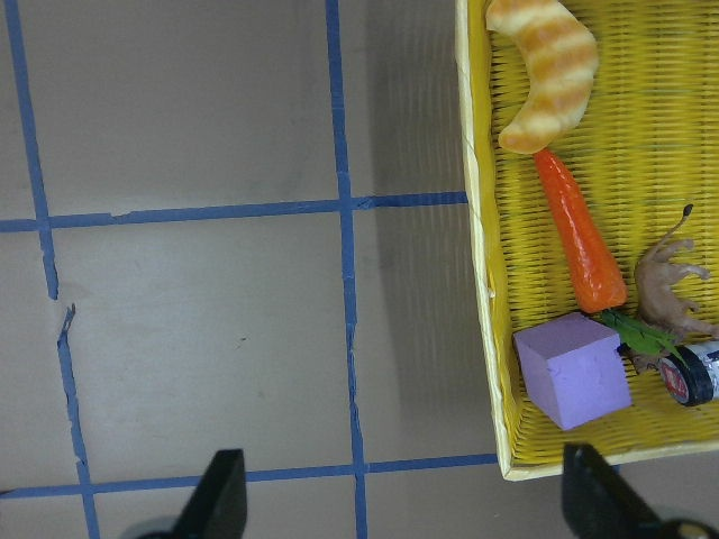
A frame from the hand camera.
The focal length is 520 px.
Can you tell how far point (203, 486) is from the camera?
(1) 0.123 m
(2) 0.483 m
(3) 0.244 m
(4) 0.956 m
1
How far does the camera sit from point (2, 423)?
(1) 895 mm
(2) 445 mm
2
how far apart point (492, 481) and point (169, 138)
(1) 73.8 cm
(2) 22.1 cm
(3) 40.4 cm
3
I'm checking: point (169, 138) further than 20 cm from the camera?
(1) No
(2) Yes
2
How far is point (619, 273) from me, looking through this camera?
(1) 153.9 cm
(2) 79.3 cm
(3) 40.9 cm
3
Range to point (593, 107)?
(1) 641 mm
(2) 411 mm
2
